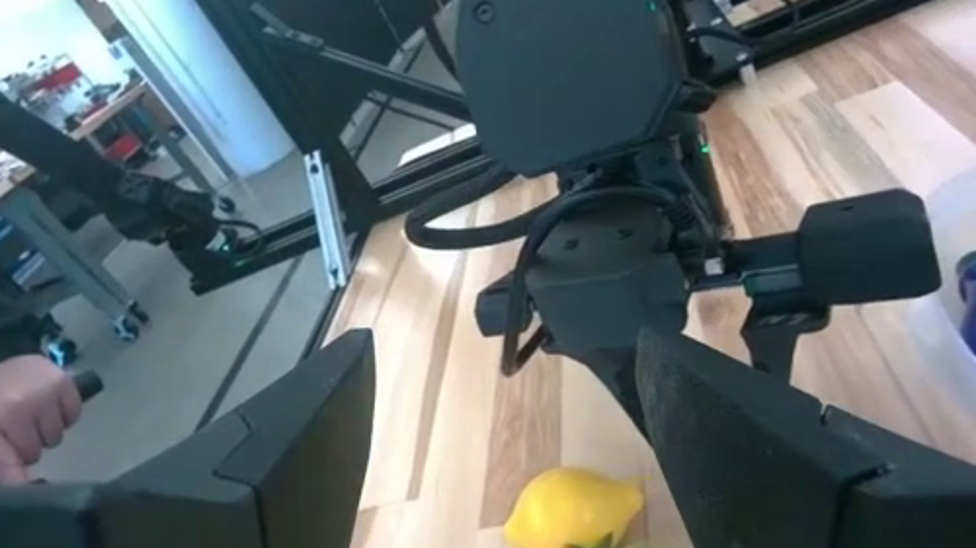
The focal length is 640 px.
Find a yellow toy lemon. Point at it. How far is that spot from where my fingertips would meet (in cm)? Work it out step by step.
Where the fingertips would meet: at (508, 350), depth ~ 10.9 cm
Yellow toy lemon: at (576, 508), depth ~ 27.7 cm
Forward = object depth - fingertip depth = 27.7 - 10.9 = 16.8 cm
Right of the fingertips ~ 4.6 cm
Down from the fingertips ~ 9.8 cm
Total distance = sqrt(forward**2 + right**2 + down**2) = sqrt(16.8**2 + 4.6**2 + 9.8**2) = 20.0 cm
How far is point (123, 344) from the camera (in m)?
3.34
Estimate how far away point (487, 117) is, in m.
0.19
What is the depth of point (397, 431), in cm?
43.2
